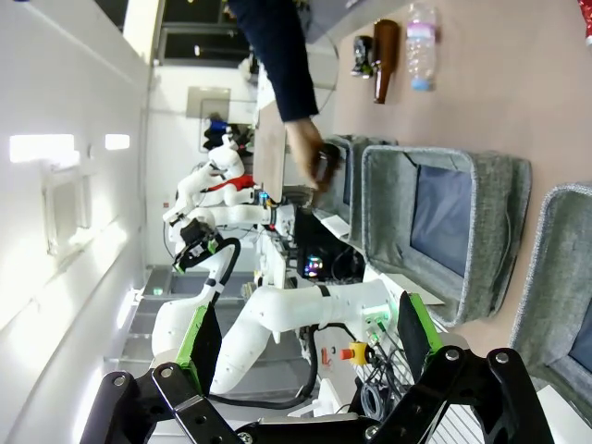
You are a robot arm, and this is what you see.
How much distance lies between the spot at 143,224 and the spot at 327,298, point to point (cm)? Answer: 515 cm
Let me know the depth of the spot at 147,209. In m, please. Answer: 5.32 m
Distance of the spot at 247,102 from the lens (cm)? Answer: 535 cm
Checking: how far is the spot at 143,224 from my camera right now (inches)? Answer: 208 in
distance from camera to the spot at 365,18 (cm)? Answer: 227 cm
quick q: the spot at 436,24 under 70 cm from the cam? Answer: Yep
